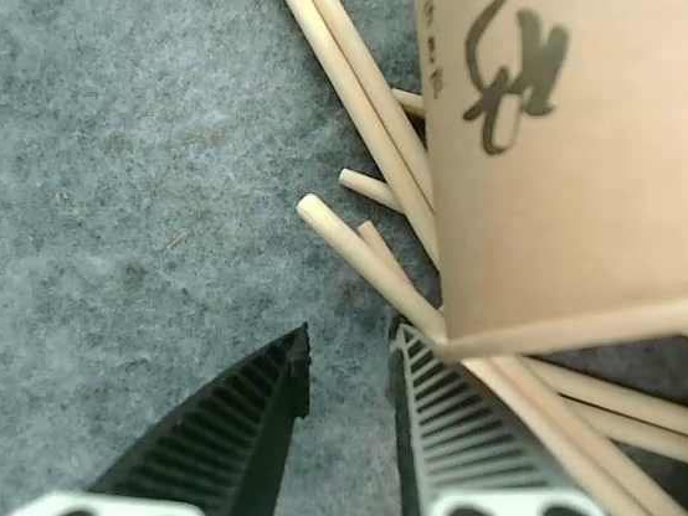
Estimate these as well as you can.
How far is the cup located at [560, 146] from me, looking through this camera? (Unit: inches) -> 2.6 inches.
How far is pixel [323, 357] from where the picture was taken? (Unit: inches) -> 5.3 inches.
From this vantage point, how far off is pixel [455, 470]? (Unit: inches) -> 3.0 inches.
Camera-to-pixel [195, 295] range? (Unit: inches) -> 5.5 inches.
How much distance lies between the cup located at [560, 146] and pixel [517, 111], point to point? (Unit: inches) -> 0.3 inches.
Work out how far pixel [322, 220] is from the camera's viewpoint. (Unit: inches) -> 5.0 inches.
